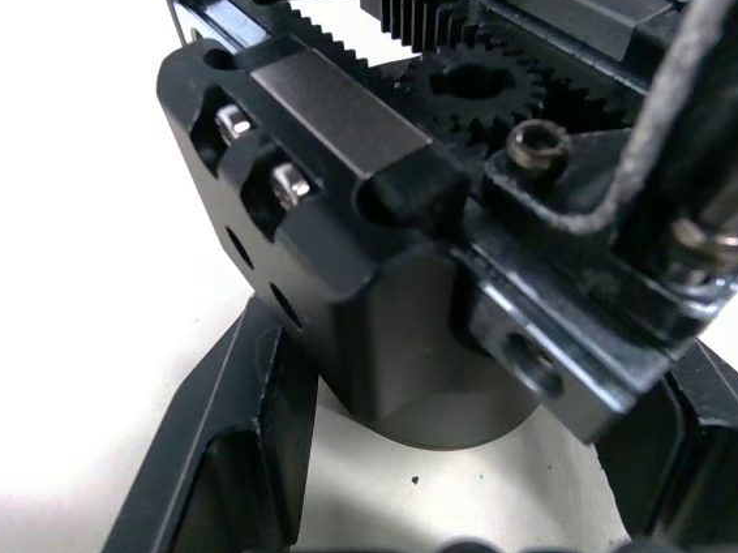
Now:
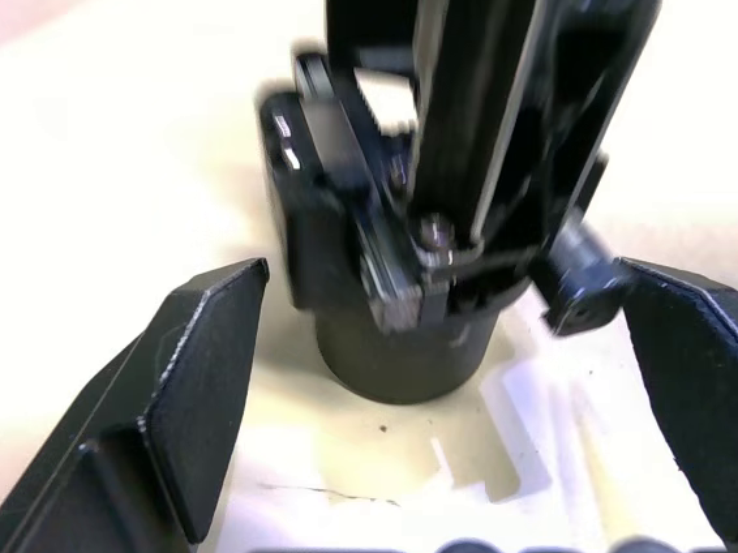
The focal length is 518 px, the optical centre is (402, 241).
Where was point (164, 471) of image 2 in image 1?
on the gripper
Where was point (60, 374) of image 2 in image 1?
[18, 373]
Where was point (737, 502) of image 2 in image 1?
on the gripper
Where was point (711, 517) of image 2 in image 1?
on the gripper
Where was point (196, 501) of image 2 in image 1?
on the gripper
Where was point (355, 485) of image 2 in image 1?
out of view
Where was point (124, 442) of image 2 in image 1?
on the gripper
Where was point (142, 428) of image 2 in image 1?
on the gripper
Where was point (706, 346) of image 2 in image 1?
on the gripper
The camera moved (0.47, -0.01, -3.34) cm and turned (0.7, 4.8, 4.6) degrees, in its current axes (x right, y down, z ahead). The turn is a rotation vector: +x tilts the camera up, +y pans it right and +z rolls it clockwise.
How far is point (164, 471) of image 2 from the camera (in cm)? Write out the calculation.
Match in image 1: it moves with the camera, so can't triangulate
Estimated depth ≈ 6.1 cm
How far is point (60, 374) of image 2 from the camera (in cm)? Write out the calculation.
Match in image 1: (18, 373)
Lens distortion: small
With the camera's turn undone = (18, 373) rotated by (-0.7, -4.8, -4.6) degrees = (-42, 424)
Parallax in x = -42 - 60 = -102 px
Pixels from centre = -42 - 402 = -444 px
Depth = (focal length * move right - pixels from centre * move ahead) / parallax = (518 * 0.47 - (-444) * (-3.34)) / (-102) = (243.46 - 1482.96) / (-102) = -1239.5 / (-102) = 12.2 cm
